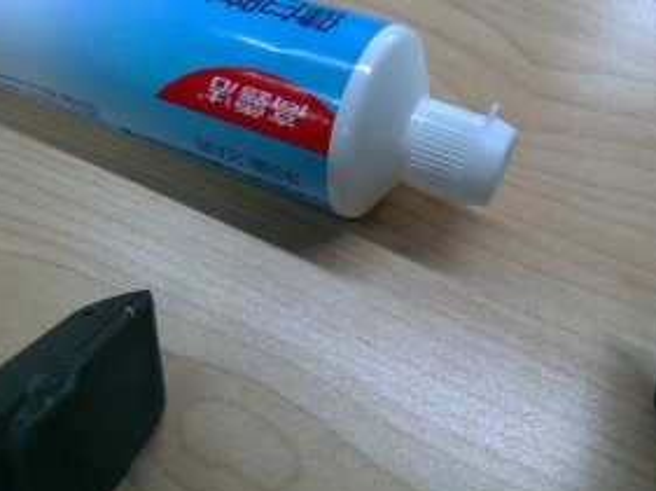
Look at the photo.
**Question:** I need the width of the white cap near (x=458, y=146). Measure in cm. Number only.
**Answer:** 1.9

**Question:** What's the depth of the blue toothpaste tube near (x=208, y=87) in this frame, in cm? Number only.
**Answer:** 9.4

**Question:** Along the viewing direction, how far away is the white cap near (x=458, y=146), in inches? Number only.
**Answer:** 3.6

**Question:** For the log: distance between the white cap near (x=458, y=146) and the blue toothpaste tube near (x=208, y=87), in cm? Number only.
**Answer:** 4.7

